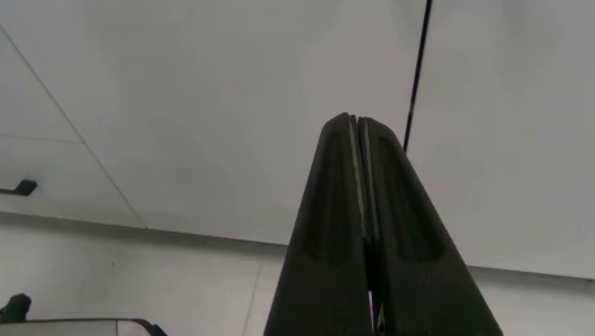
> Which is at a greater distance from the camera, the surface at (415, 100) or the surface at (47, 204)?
the surface at (47, 204)
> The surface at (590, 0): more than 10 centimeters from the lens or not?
yes
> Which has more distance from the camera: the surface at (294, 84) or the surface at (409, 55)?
the surface at (294, 84)
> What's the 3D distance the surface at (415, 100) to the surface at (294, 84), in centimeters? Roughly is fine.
11 centimeters
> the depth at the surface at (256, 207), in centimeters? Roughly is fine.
57 centimeters
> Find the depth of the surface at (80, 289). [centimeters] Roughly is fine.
75 centimeters
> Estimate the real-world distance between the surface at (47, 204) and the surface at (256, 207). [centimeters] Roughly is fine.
36 centimeters
